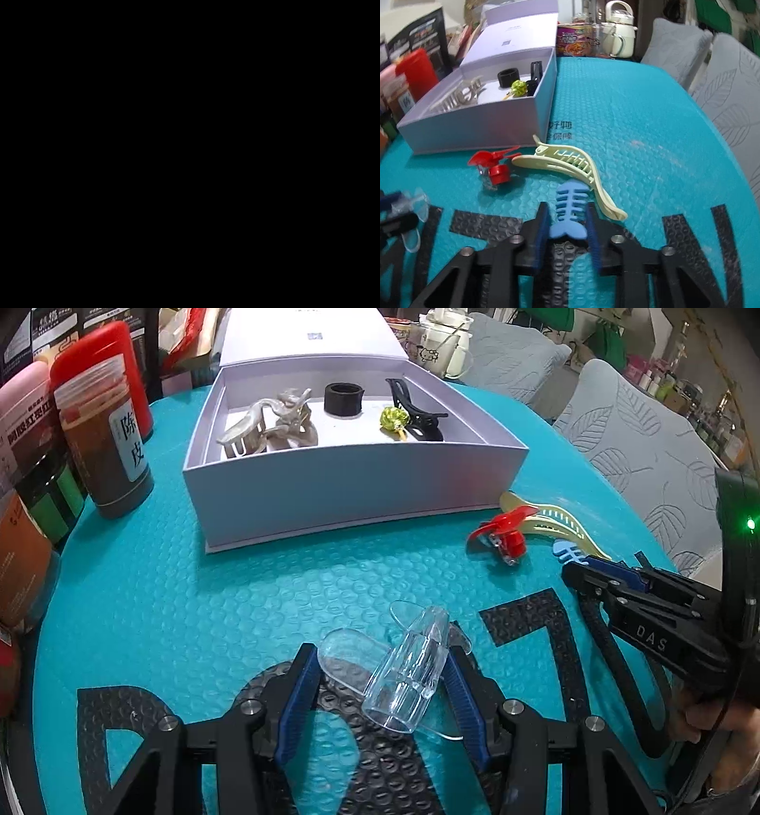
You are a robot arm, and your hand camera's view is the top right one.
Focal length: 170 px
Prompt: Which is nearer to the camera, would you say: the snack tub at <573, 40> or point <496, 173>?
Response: Point <496, 173>

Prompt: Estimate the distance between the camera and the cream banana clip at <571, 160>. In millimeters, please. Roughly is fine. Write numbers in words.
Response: One hundred forty millimetres

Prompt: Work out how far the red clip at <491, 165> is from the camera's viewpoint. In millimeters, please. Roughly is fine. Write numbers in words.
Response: One hundred thirty-three millimetres

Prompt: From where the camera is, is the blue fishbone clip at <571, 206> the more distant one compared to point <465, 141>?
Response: No

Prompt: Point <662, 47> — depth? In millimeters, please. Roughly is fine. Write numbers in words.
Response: Five hundred seventy-five millimetres

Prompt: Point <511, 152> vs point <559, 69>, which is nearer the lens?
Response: Point <511, 152>

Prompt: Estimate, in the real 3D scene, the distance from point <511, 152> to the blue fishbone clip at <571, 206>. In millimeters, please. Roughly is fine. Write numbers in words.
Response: Ninety-one millimetres

